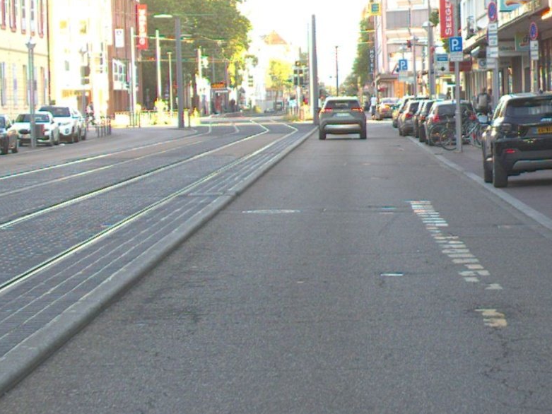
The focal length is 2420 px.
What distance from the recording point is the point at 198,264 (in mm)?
21619

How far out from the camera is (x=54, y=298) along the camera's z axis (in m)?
17.6

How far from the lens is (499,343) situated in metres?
14.8

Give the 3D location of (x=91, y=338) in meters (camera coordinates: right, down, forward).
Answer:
(-1.16, 0.82, 15.33)

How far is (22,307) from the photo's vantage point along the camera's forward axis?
17005mm

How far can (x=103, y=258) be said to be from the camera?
21.7m

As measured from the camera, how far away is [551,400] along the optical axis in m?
12.0

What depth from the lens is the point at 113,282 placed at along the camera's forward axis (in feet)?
62.0

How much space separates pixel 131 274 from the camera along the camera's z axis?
1962 centimetres

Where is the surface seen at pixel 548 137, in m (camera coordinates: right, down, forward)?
(4.42, -1.12, 39.19)

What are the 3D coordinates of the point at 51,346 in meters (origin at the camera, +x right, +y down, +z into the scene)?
(-1.31, 0.81, 14.33)

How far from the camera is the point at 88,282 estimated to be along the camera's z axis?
19.0m
